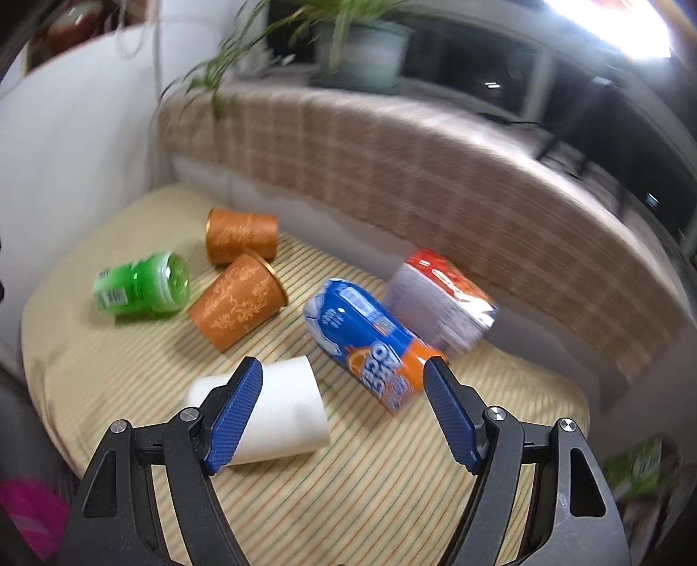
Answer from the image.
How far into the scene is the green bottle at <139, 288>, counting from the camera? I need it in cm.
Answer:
roughly 21.9cm
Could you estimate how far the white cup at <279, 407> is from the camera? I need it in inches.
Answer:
roughly 5.9in
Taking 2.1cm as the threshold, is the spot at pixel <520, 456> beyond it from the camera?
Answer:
yes
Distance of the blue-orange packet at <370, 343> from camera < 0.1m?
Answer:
no
